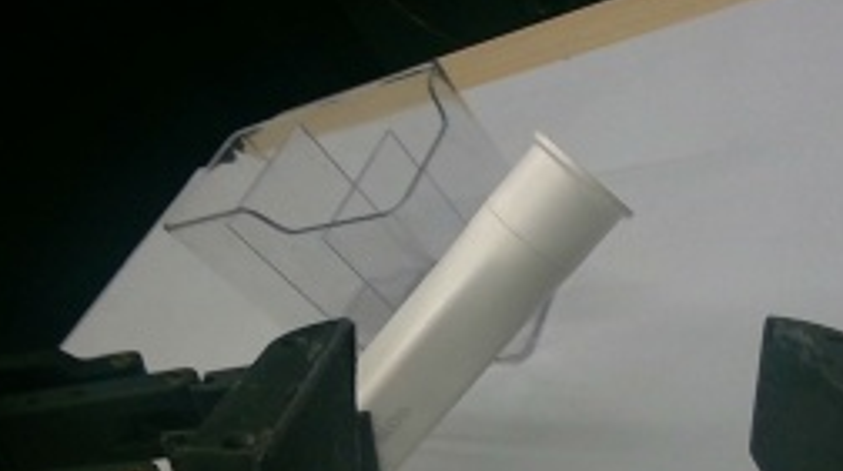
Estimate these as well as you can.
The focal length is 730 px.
tube visible: yes
